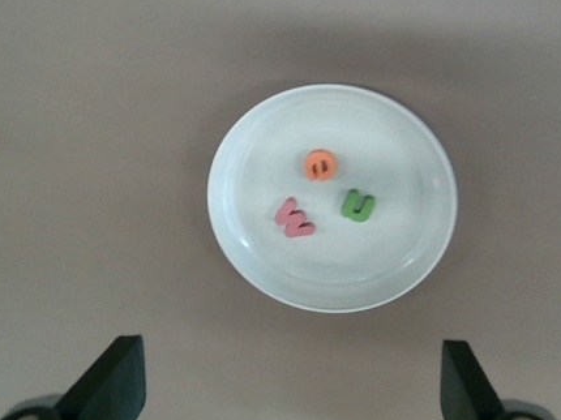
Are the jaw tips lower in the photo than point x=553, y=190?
yes
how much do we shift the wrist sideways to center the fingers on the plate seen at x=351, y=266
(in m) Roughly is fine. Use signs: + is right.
0.03
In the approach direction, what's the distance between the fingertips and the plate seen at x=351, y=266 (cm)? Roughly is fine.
27
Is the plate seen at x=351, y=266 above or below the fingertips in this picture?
above
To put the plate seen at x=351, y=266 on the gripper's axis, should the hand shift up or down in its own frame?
down
